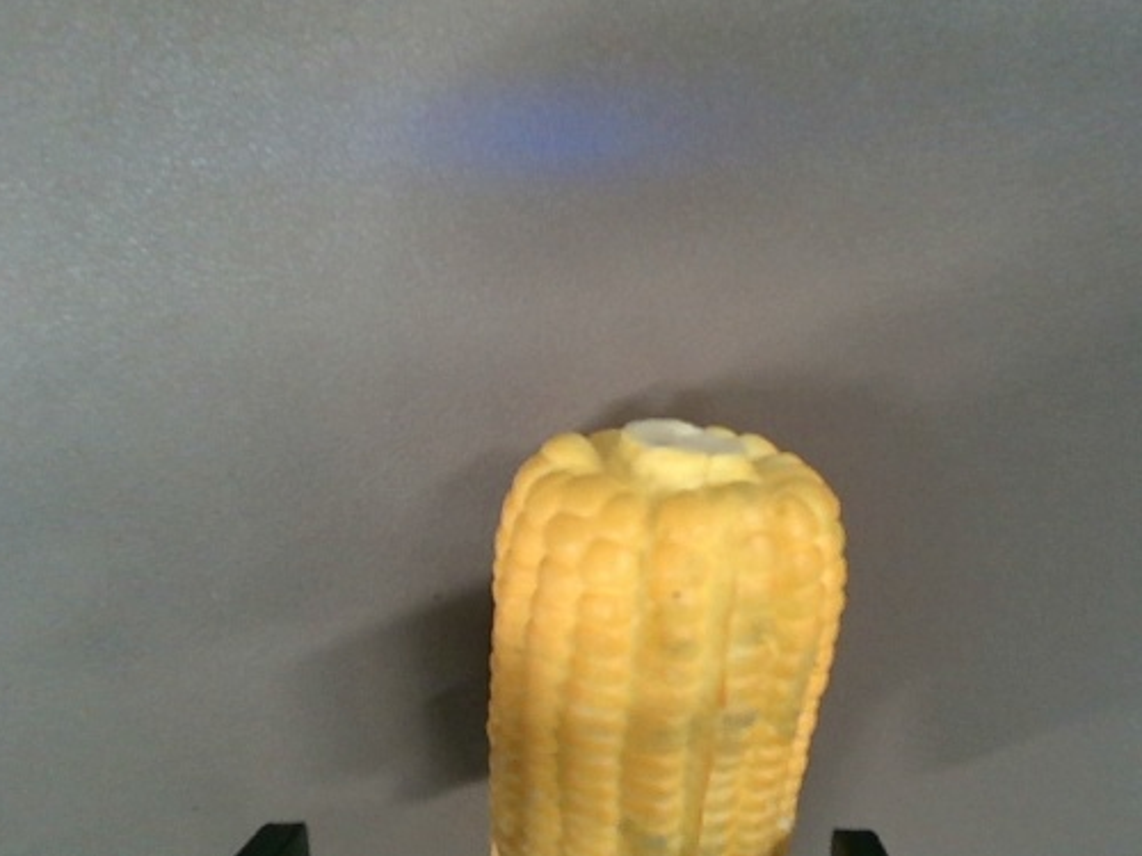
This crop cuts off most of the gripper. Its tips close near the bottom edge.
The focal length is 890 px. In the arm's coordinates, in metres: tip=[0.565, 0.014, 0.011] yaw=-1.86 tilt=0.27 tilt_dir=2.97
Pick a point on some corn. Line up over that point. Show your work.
Corn: at (668, 553)
Spot straight below the gripper: (578, 850)
Offset right in the image ≈ 0.014 m
Offset up in the image ≈ 0.071 m
Image right, in the arm's axes = (cos(yaw), sin(yaw)) = (cos(-1.86), sin(-1.86)) = (-0.285, -0.958)
Image up, in the arm's axes = (-sin(yaw), cos(yaw)) = (0.958, -0.285)
Move = offset right · image right + offset up · image up = 0.014 · (-0.285, -0.958) + 0.071 · (0.958, -0.285) = (0.064, -0.034) m
Goal = tip + move = (0.565, 0.014) + (0.064, -0.034) = (0.629, -0.020) m
Distance to move = √(0.064² + (-0.034)²) = 0.072 m
Lined up before moving (within 0.02 m)? 0.072 ≥ 0.02, so no
